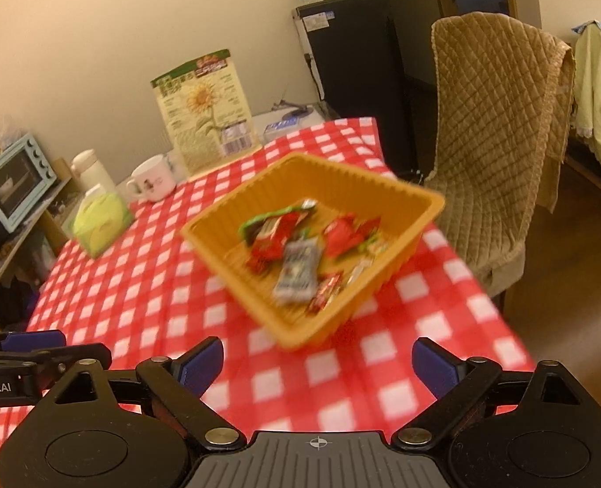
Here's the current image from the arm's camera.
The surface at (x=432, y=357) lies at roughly 11.1 centimetres from the camera.
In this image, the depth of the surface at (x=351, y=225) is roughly 42.5 centimetres.
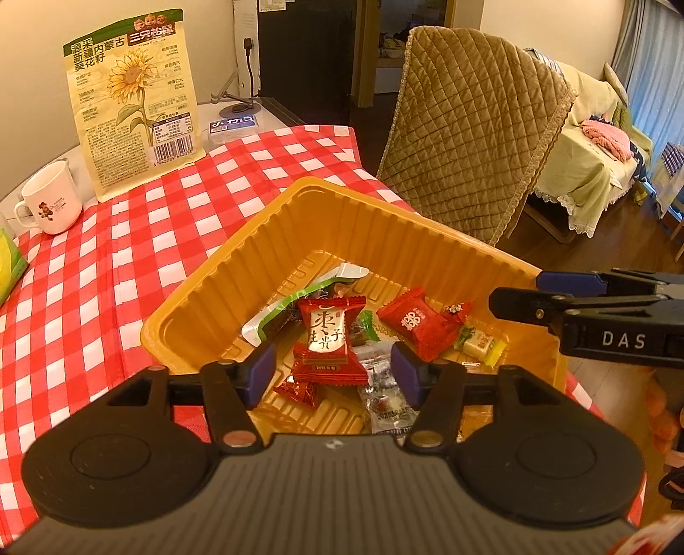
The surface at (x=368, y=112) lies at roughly 248.6 centimetres from the camera.
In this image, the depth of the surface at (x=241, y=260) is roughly 24.7 centimetres.
